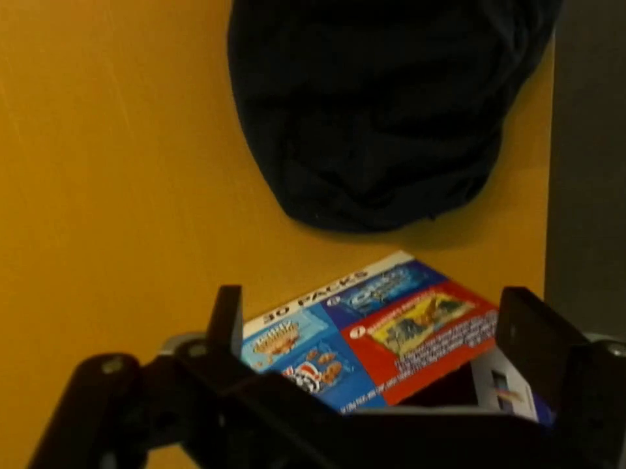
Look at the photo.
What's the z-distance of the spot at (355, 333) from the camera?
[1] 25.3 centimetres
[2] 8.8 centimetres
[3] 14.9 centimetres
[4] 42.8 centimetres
4

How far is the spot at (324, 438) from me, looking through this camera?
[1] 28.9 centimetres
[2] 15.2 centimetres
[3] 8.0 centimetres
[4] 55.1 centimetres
3

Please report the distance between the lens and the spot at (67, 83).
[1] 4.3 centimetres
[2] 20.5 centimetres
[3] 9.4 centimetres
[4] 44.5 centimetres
4

